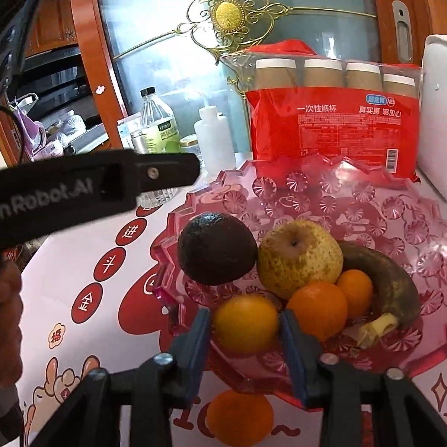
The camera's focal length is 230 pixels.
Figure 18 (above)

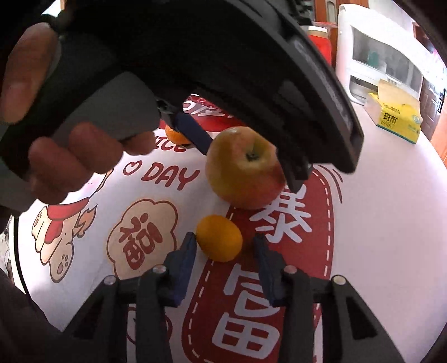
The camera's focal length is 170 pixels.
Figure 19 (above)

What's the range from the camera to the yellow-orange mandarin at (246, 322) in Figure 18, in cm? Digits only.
10.5
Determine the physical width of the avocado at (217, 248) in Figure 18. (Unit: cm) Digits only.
6.0
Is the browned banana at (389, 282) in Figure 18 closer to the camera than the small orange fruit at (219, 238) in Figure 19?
nope
